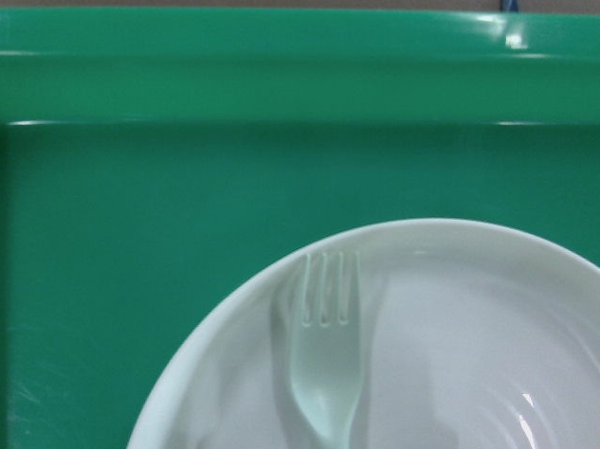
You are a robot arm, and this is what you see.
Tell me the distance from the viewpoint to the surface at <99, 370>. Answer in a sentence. In this image, the depth of the surface at <99, 370> is roughly 14.4 centimeters.
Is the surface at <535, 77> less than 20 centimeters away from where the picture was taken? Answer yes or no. Yes.
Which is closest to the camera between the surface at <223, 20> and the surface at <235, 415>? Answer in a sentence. Between the surface at <235, 415> and the surface at <223, 20>, the nearer to the camera turns out to be the surface at <223, 20>.
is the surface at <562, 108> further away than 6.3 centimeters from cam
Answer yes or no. Yes.
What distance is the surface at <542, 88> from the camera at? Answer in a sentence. From where the picture was taken, the surface at <542, 88> is about 13.9 centimeters away.
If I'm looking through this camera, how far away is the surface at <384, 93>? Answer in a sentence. The camera's distance to the surface at <384, 93> comes out to 13.8 centimeters.
